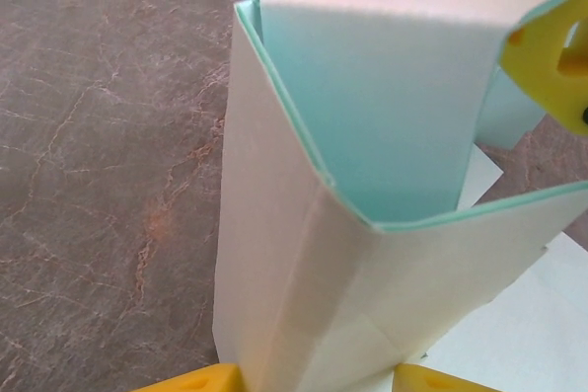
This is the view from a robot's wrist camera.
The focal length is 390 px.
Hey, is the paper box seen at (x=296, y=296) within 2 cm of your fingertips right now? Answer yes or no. no
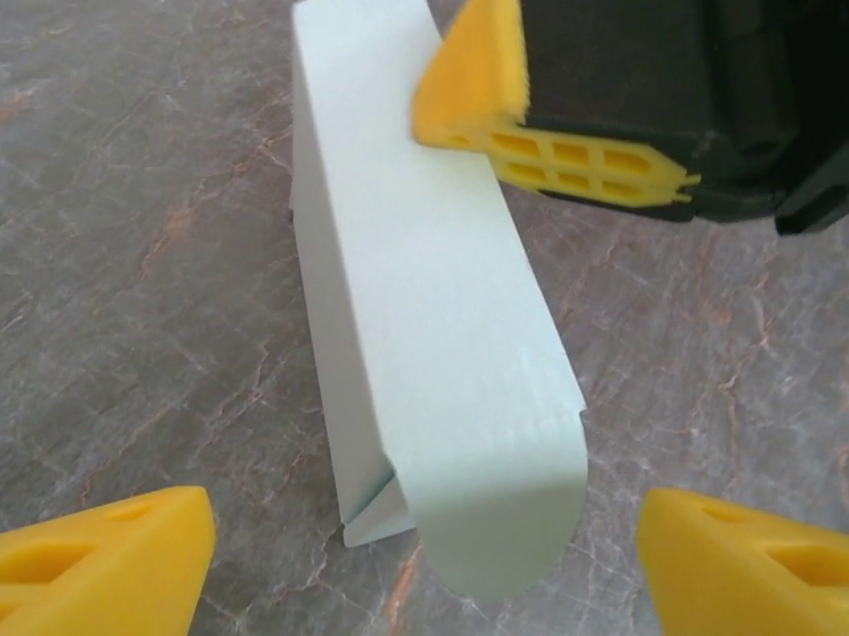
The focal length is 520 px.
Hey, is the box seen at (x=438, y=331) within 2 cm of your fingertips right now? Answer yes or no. no
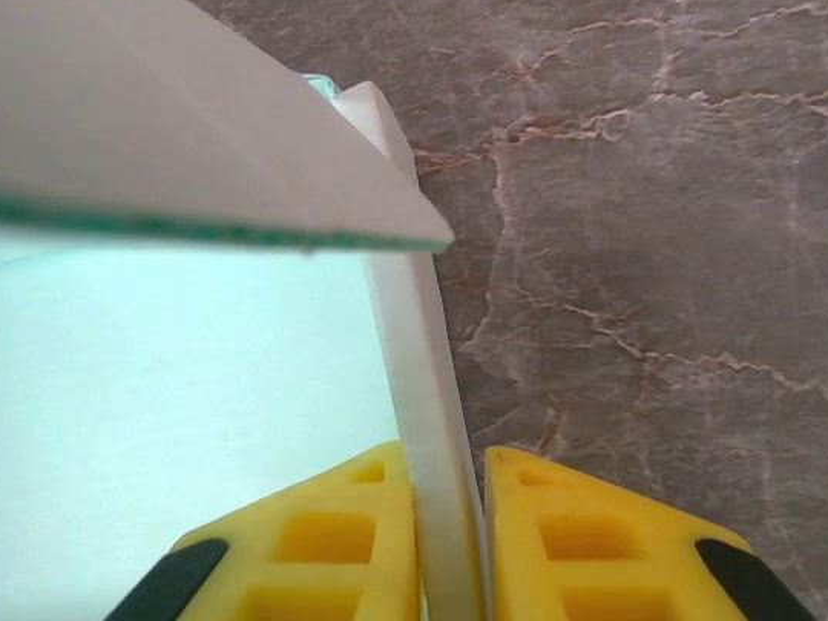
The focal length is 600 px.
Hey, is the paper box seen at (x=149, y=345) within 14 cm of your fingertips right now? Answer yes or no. yes
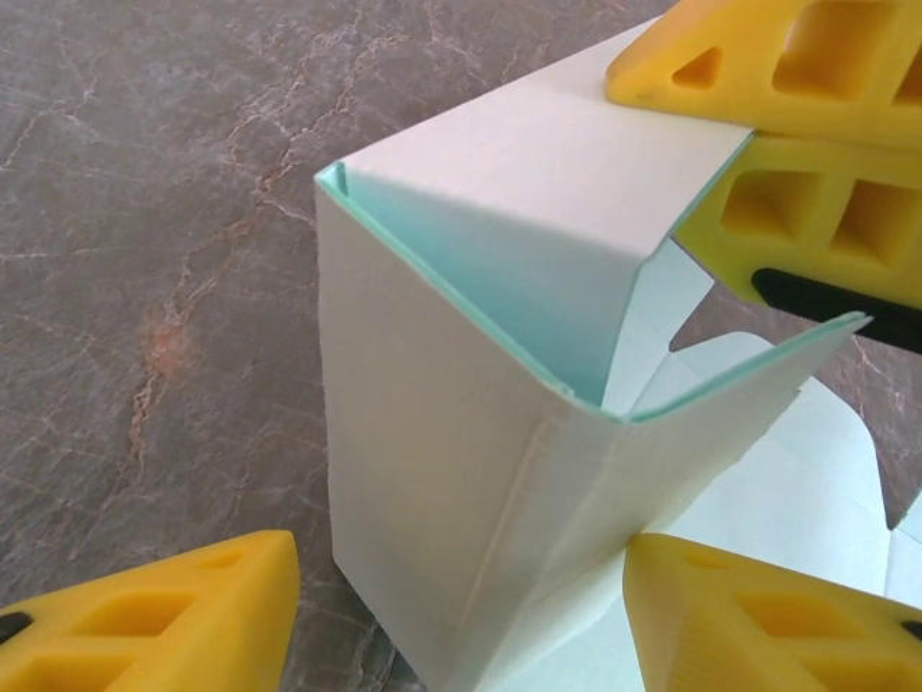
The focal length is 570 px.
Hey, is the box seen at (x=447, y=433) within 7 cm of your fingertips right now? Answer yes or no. yes
